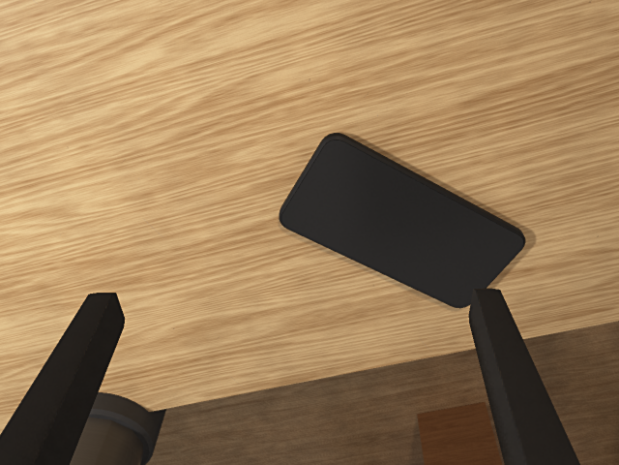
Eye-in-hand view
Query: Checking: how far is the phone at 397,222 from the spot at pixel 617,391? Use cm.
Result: 158.0 centimeters.
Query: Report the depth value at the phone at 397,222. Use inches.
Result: 14.7 inches.
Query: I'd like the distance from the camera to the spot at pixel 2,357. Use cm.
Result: 47.0 centimeters.
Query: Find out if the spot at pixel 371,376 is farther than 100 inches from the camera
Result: Nope.
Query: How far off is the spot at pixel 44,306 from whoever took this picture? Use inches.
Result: 17.2 inches.
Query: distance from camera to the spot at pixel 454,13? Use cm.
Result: 30.9 centimeters.
